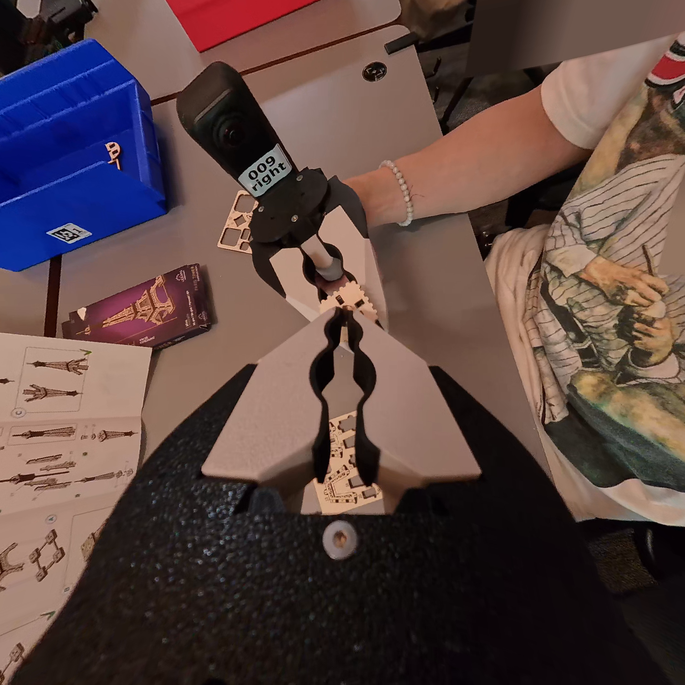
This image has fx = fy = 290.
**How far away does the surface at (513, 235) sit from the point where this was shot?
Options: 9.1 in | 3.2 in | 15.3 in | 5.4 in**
15.3 in

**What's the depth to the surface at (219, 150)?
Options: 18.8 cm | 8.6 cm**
18.8 cm

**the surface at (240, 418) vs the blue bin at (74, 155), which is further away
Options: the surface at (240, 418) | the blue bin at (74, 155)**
the blue bin at (74, 155)

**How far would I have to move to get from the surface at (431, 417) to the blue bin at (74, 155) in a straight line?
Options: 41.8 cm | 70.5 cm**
70.5 cm

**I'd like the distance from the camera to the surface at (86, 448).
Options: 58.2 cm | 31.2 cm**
31.2 cm

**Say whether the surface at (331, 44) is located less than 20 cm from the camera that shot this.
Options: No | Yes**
No

